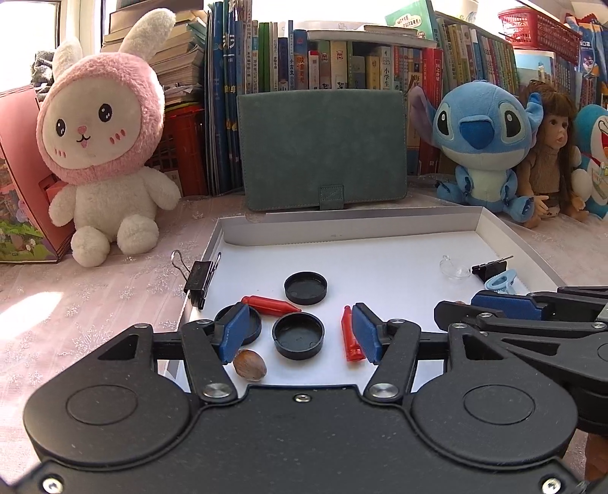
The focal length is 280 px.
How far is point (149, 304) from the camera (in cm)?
21.2
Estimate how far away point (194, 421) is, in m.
0.05
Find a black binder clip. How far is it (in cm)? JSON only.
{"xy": [199, 276], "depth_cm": 19.3}
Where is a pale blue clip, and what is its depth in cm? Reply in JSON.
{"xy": [501, 284], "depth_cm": 20.2}
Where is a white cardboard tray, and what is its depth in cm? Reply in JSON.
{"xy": [376, 258], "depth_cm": 26.3}
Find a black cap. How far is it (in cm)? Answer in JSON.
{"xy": [307, 287], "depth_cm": 22.5}
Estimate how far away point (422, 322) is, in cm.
19.2
